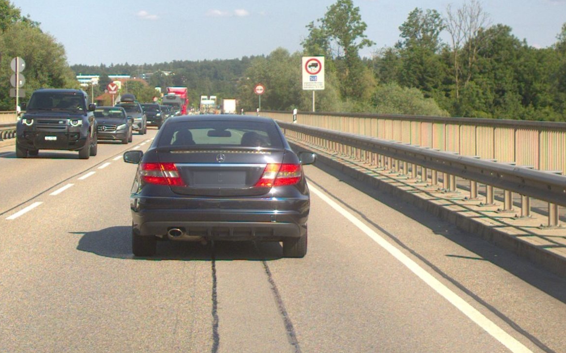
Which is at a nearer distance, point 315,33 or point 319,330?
point 319,330

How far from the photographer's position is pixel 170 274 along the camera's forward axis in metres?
14.4

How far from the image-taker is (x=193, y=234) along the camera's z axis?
14967 mm

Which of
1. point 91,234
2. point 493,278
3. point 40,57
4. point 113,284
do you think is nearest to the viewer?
point 113,284

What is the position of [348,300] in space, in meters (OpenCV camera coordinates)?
(0.49, 0.92, 12.56)

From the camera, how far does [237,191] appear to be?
14.8 metres

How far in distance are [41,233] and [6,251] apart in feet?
6.76

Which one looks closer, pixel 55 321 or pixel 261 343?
pixel 261 343

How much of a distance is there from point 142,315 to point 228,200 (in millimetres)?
3169

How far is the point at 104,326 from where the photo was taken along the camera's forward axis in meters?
11.0

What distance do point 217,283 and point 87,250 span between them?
119 inches

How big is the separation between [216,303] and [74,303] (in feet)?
3.40

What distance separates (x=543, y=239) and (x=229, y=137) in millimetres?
3526

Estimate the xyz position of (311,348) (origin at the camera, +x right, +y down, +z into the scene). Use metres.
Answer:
(0.17, 1.03, 10.09)

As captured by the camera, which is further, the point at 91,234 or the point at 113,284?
the point at 91,234

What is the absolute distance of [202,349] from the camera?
394 inches

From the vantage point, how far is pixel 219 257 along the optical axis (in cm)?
1582

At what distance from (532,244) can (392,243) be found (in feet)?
5.23

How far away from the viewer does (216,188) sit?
48.9ft

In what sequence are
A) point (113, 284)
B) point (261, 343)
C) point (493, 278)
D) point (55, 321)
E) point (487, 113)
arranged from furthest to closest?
point (487, 113)
point (493, 278)
point (113, 284)
point (55, 321)
point (261, 343)

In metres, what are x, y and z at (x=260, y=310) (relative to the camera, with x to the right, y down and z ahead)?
(-0.16, 0.94, 11.81)

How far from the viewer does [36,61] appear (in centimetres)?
6635

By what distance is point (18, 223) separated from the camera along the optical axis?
19.7 metres
